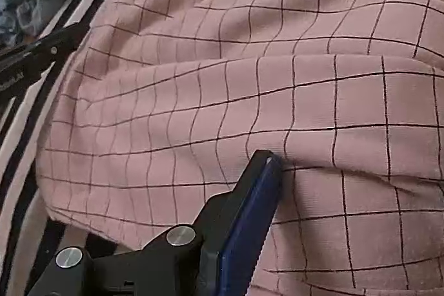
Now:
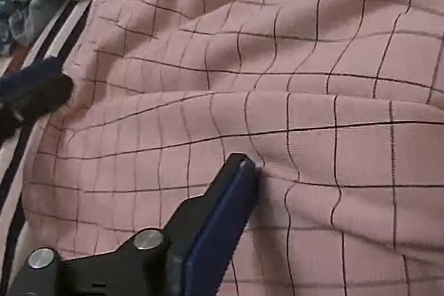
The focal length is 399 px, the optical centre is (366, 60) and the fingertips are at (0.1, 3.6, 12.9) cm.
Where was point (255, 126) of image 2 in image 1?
[264, 86]
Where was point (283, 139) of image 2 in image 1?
[289, 94]
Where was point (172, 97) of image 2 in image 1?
[188, 67]
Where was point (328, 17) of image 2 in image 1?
out of view
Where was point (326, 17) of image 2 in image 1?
out of view
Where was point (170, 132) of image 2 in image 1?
[186, 97]
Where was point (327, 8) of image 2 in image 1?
out of view
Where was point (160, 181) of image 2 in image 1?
[175, 140]
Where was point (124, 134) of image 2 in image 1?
[142, 101]
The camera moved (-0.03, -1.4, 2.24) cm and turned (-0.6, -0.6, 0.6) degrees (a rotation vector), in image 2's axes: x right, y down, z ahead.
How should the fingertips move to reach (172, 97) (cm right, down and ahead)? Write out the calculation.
Same point in image 1: (188, 67)
Lens distortion: too large to triangulate
Estimated depth: about 14.9 cm
Right of the camera: about -7.9 cm
Down from the camera: about 1.5 cm
From the fingertips = (right, down, depth) - fingertips = (-7.9, 1.5, 14.9) - (0.1, 3.6, 12.9) = (-8.0, -2.1, 2.0) cm
Would closing now pinch that exact spot? no
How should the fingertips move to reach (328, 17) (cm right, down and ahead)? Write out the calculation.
Same point in image 1: out of view, so can't triangulate
Estimated depth: about 14.1 cm
Right of the camera = (x - centre x) * depth / focal length = (328 - 366) * 14.1 / 399 = -1.3 cm
Down from the camera = (y - centre y) * depth / focal length = (17 - 60) * 14.1 / 399 = -1.5 cm
From the fingertips = (right, down, depth) - fingertips = (-1.3, -1.5, 14.1) - (0.1, 3.6, 12.9) = (-1.4, -5.1, 1.2) cm
Would closing now pinch that exact spot? no
